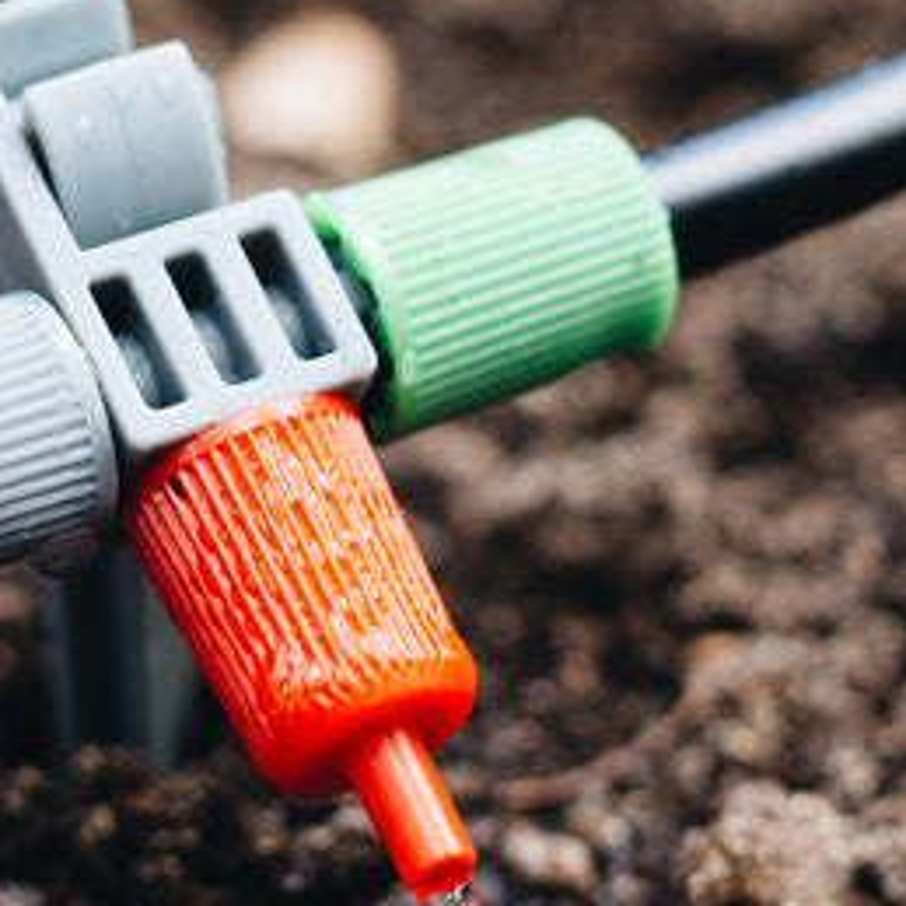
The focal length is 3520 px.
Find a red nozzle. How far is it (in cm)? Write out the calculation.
Location: (316, 617)
Opposite edges: (218, 425), (449, 886)
Apparent size = √((449 - 218)² + (886 - 425)²) = 516 px
Real size ≈ 2.4 cm
Distance = focal length × real size / apparent size = 3520 × 2.4 / 516 = 16.4 cm
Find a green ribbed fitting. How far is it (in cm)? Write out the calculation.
Location: (501, 267)
Opposite edges: (372, 313), (666, 211)
Apparent size = √((666 - 372)² + (313 - 211)²) = 311 px
Real size ≈ 1.5 cm
Distance = focal length × real size / apparent size = 3520 × 1.5 / 311 = 17.0 cm
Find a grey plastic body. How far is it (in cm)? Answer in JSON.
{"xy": [148, 281], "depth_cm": 16.7}
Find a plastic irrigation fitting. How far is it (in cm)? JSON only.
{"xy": [194, 393], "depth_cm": 16.4}
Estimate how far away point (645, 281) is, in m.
0.17
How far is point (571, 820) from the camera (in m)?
0.20
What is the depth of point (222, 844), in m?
0.20
